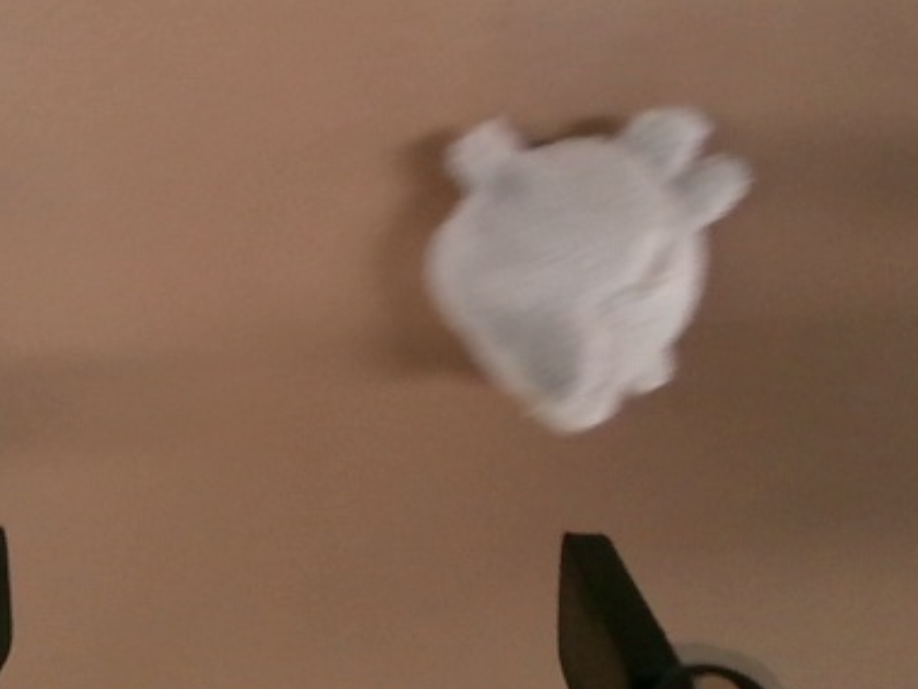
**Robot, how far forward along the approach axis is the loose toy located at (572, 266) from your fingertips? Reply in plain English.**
Looking down the gripper's axis, the fingertips are behind the loose toy located at (572, 266) by 0.137 meters.

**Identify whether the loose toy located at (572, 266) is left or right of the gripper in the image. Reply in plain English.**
The side of the gripper that the loose toy located at (572, 266) is on is the right.

